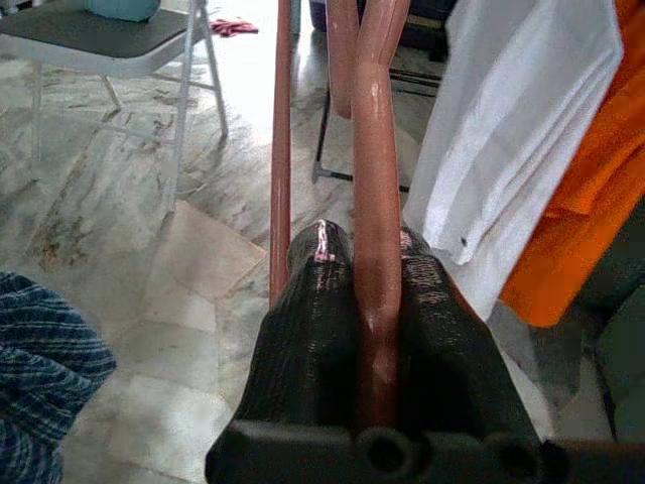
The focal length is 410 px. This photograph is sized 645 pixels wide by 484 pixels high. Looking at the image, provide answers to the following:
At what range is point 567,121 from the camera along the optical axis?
21.35 inches

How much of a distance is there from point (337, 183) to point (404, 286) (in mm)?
1183

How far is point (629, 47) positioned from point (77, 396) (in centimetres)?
71.1

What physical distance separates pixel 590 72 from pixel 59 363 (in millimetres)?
663

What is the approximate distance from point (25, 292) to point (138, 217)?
2.422 ft

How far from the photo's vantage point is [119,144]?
123.9 centimetres

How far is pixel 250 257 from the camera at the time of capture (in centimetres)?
100.4

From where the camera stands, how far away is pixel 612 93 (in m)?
0.514

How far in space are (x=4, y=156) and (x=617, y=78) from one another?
141.6 cm

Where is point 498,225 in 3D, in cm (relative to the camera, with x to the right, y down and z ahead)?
(28.4, -1.7, 66.8)

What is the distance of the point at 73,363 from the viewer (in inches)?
15.10

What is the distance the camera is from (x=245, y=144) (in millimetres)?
1314

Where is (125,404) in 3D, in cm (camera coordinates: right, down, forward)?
(-36.7, 31.2, 75.1)

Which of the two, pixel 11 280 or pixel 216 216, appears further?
pixel 216 216

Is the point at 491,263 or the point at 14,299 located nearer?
the point at 14,299

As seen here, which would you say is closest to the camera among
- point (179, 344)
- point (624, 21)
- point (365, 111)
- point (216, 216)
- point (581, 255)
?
point (365, 111)

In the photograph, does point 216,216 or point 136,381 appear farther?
point 216,216

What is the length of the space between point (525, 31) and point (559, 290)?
420 mm

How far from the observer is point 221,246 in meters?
1.016

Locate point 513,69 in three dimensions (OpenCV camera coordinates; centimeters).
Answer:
(25.7, -22.6, 55.5)

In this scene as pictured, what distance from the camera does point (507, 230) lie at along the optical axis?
66.2 cm

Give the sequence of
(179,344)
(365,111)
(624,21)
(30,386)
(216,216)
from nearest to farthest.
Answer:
(365,111) → (30,386) → (624,21) → (179,344) → (216,216)

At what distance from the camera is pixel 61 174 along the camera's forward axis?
1.123m
